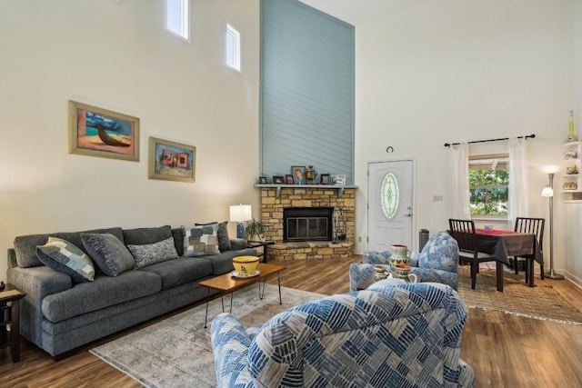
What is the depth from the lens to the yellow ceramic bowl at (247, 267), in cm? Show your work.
Opposite edges: (232, 263), (259, 263)
True size across the view ~ 27.0 cm
Size in pixels = 259 - 232 = 27 px
Focal length ~ 300 px
Depth = focal length * true size / size in pixels = 300 * 27.0 / 27 = 300.0 cm
